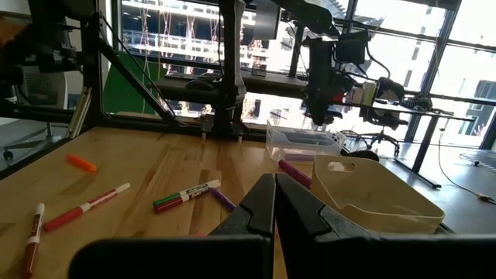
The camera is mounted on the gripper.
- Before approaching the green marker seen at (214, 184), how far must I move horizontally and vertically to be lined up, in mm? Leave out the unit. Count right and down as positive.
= -84, 191
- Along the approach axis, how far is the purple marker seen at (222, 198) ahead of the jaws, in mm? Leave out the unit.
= 277
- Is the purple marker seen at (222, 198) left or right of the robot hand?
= left
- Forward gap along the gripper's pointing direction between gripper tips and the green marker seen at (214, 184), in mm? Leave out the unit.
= 319
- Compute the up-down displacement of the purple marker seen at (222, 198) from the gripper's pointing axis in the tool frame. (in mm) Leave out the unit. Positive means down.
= 194
